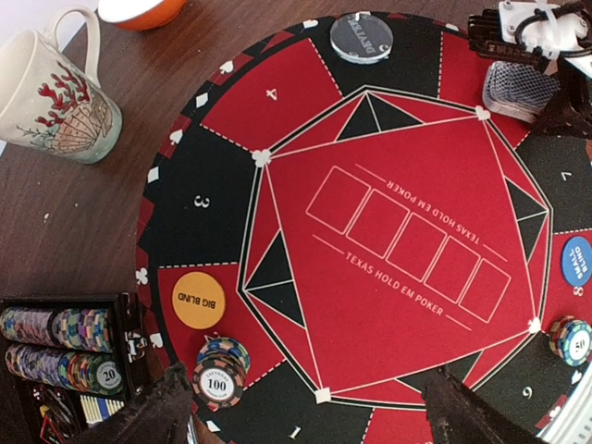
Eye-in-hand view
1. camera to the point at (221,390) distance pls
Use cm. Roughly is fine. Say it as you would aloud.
Twenty centimetres.
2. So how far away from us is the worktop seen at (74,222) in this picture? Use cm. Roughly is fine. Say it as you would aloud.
Twenty-seven centimetres.
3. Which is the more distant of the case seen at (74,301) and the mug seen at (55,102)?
The case.
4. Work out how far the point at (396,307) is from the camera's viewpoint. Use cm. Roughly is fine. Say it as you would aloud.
Twenty-four centimetres.
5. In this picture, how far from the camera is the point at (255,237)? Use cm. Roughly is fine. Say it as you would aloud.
Twenty-five centimetres.
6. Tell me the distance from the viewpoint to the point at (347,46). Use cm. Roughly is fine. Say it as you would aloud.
Twenty-five centimetres.
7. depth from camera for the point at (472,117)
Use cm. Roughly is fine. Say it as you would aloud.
Twenty-five centimetres.
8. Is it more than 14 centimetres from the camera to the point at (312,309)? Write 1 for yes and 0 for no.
1
